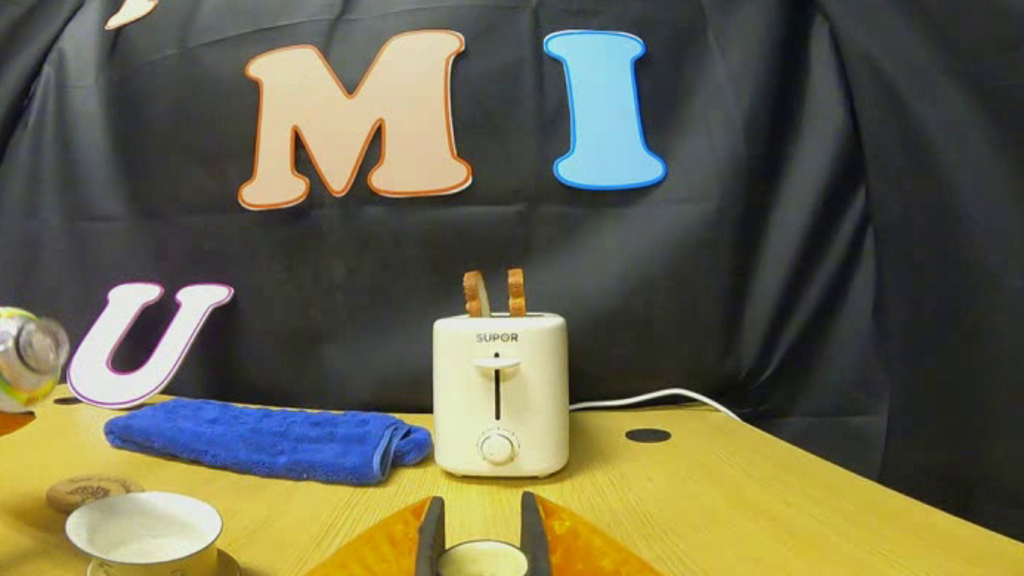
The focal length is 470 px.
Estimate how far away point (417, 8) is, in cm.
70.3
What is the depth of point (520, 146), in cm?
71.2
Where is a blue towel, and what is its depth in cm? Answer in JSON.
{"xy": [306, 445], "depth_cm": 45.8}
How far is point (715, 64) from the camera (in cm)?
66.5
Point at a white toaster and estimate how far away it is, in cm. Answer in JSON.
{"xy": [497, 349], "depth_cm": 43.0}
